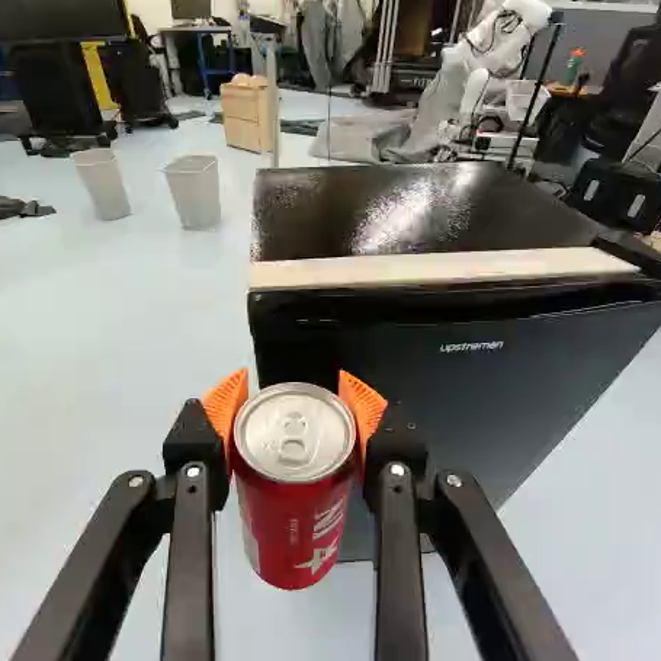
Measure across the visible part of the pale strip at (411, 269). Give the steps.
Actual span ≈ 42.6 cm
Endpoints: (248, 276), (624, 262)
Span in pixels = sqrt((624 - 248)^2 + (276 - 262)^2) = 376 px
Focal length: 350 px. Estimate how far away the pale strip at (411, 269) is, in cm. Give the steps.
Distance = focal length * actual span / span in pixels = 350 * 42.6 / 376 = 39.7 cm
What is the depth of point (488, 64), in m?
2.005
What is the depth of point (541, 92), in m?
1.928
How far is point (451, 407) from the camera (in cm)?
44.8
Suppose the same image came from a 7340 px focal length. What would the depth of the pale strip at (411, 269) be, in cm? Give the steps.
Distance = focal length * actual span / span in pixels = 7340 * 42.6 / 376 = 831.6 cm
